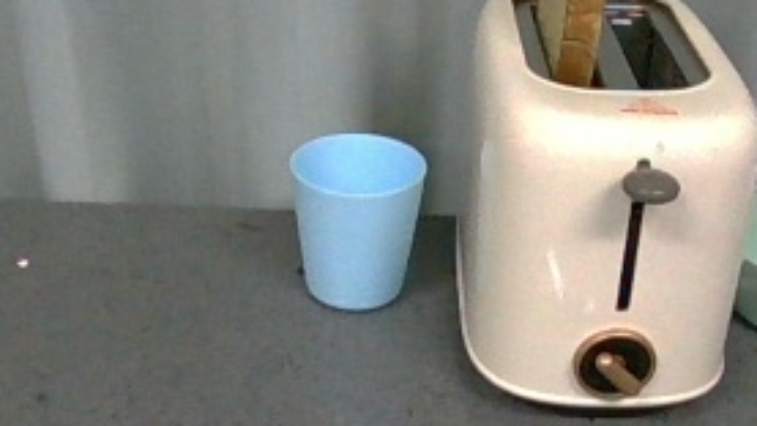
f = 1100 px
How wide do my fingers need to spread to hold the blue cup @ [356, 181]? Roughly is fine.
6 centimetres

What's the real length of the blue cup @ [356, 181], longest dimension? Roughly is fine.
That's around 10 centimetres.

